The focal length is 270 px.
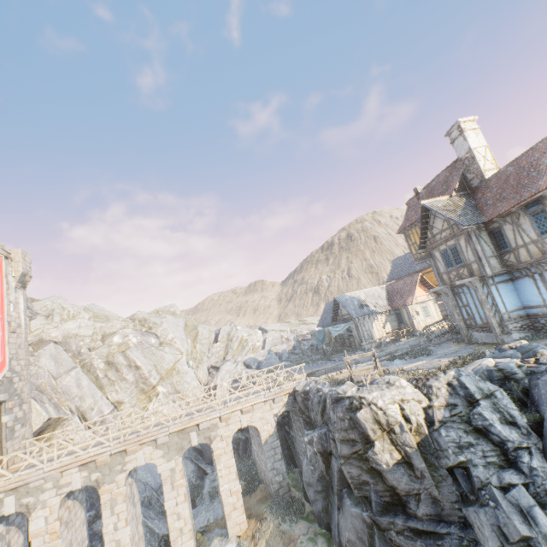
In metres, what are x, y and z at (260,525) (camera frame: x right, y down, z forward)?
(-0.75, 14.16, 15.39)

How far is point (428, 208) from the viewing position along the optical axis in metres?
19.4

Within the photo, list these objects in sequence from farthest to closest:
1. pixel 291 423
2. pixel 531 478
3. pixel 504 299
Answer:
pixel 291 423 > pixel 504 299 > pixel 531 478

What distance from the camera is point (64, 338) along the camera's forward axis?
28594 mm

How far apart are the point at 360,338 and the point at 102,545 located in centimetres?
2591

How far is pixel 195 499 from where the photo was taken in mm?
22984

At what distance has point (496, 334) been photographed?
15930 mm

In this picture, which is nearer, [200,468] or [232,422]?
[232,422]

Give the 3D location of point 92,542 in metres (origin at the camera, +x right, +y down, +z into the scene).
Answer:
(-11.40, 16.95, 17.25)

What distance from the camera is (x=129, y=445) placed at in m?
15.2

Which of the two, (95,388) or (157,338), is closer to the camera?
(95,388)

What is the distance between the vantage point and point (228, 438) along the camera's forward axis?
55.7 feet

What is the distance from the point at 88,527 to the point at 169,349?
18.4 metres

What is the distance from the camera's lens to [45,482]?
1401 cm

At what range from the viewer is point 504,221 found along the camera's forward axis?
1543cm

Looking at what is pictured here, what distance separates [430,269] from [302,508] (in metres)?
27.5

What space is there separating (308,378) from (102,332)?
1035 inches

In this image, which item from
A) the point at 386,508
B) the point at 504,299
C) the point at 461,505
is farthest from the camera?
the point at 504,299

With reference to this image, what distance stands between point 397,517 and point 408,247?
20.1 m

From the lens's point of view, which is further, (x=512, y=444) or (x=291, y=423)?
(x=291, y=423)

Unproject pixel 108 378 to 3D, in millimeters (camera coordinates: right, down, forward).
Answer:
(-17640, 11167, 29172)

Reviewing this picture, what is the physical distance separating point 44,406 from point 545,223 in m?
34.8

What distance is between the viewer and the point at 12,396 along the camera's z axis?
58.3ft
